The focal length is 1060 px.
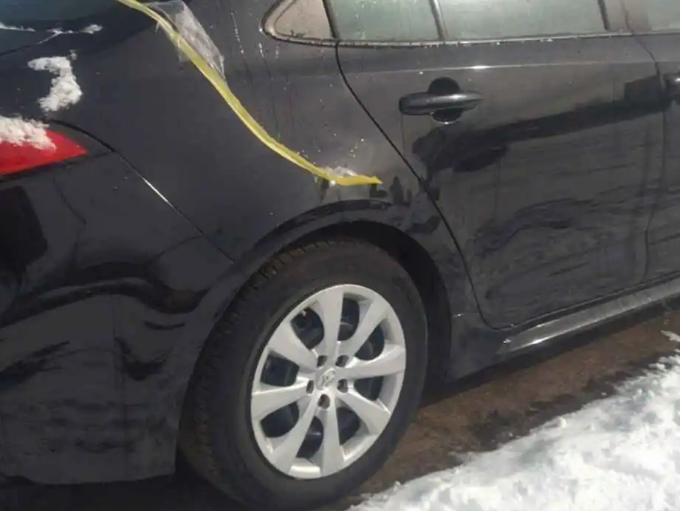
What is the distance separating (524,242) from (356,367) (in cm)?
67

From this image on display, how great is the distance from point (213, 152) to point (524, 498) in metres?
1.23

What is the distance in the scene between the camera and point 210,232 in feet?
7.74

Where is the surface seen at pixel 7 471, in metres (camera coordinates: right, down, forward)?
(-0.74, 0.48, 2.36)

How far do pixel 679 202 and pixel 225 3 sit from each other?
1743mm

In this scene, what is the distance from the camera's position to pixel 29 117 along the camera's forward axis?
218cm

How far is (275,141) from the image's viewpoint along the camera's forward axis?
247 centimetres

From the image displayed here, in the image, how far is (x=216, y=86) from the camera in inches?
94.9

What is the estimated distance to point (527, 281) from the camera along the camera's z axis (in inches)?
122

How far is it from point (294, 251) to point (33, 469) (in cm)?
77

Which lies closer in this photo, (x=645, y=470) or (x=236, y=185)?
(x=236, y=185)

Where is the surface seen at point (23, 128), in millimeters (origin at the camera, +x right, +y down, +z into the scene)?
(-654, -262, 2167)

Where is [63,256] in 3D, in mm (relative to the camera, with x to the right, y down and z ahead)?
(-579, 1, 2217)

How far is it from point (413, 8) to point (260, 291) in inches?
35.1

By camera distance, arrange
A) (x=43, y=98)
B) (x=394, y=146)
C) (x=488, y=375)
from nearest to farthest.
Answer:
1. (x=43, y=98)
2. (x=394, y=146)
3. (x=488, y=375)

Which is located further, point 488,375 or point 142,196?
point 488,375

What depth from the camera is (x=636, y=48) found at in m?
3.28

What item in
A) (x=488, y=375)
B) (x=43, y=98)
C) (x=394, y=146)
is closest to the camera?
(x=43, y=98)

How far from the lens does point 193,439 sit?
2568 mm

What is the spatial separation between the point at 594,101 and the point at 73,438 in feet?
5.78

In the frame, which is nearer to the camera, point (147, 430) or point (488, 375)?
point (147, 430)

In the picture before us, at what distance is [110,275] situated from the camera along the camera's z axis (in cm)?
227

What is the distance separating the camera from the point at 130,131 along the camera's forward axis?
2.27 meters
